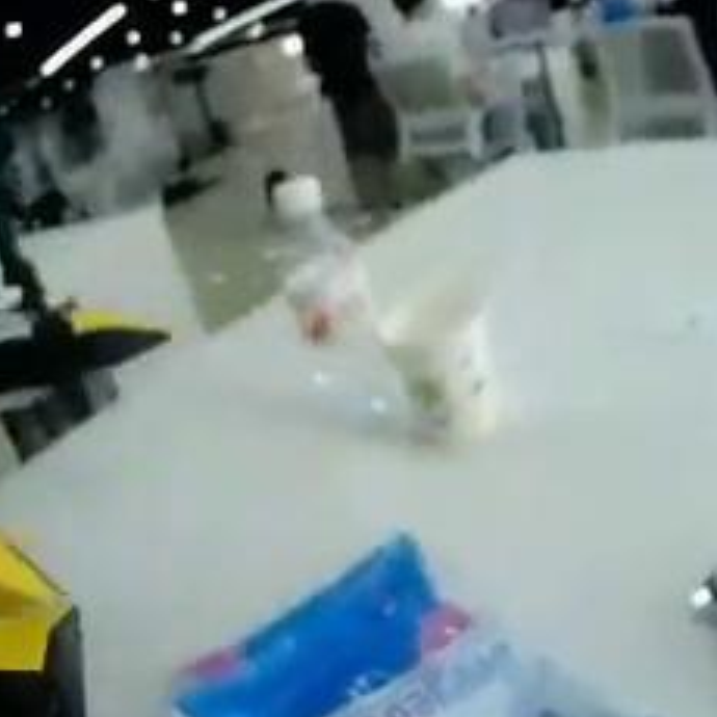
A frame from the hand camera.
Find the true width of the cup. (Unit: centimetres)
6.0cm
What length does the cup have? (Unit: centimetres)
9.6cm
